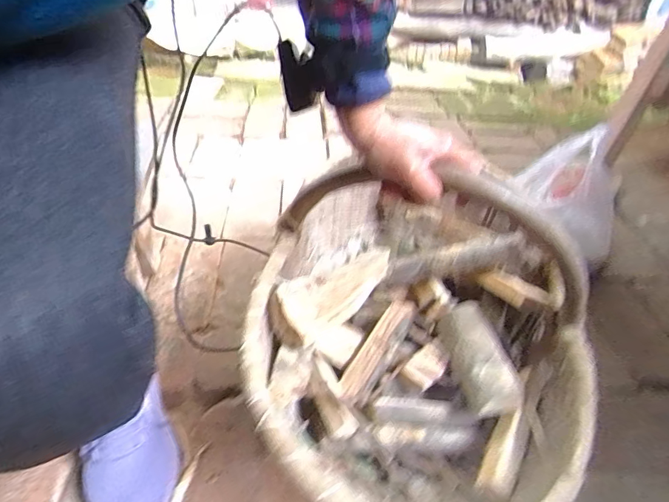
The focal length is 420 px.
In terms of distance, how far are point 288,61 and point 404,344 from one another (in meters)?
0.37

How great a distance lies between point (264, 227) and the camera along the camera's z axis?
2.958 ft

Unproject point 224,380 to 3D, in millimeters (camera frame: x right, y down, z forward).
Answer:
(-162, 189, 614)

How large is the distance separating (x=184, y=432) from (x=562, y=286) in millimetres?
503

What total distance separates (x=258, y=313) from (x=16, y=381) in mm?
282

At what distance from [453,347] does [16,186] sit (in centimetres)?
46.7

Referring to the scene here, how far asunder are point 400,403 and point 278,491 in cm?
17.9

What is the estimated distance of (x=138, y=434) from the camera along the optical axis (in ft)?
1.61

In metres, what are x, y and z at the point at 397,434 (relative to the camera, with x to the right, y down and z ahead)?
(0.072, 0.207, 0.473)

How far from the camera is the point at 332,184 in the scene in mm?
458

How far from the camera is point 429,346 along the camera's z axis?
0.53 metres

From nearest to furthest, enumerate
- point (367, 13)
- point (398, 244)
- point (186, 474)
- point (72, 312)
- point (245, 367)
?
point (72, 312), point (367, 13), point (245, 367), point (186, 474), point (398, 244)

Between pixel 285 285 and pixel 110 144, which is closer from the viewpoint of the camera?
pixel 110 144

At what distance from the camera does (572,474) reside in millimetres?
368

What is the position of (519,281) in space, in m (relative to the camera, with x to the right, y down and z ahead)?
(0.239, 0.040, 0.540)

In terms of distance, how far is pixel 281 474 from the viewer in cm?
50.7

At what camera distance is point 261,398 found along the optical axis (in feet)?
1.22

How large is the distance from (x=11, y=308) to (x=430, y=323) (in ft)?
1.60

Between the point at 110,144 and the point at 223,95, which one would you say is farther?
the point at 223,95

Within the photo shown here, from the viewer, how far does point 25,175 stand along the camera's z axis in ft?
0.59

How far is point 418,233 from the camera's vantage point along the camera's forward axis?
2.401 feet

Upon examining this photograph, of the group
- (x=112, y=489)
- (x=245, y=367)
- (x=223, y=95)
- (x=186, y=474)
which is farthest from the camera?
(x=223, y=95)

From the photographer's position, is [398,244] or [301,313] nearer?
[301,313]
